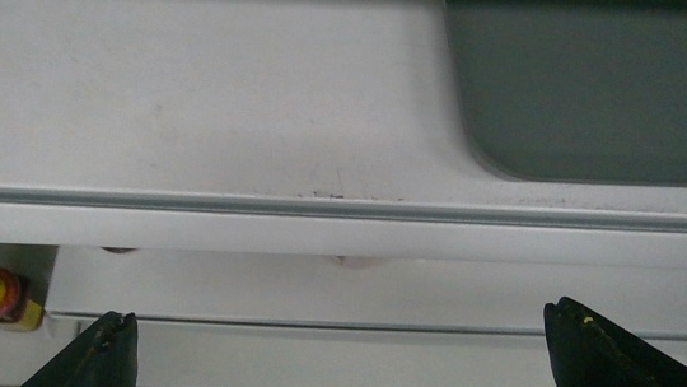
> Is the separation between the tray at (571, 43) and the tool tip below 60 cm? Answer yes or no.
Yes
